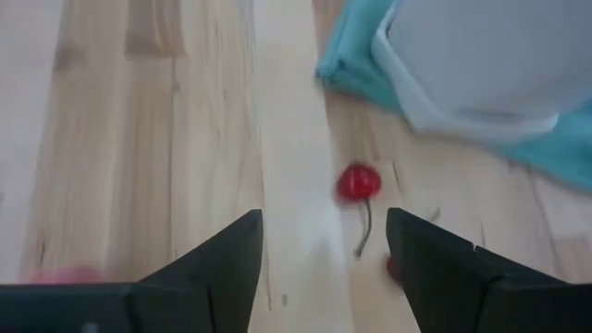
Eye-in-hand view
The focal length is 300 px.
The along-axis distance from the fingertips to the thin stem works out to 2.0 inches.
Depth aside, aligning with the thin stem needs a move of 1.0 inches to the right and 2.0 inches down.
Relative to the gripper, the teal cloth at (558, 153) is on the right.
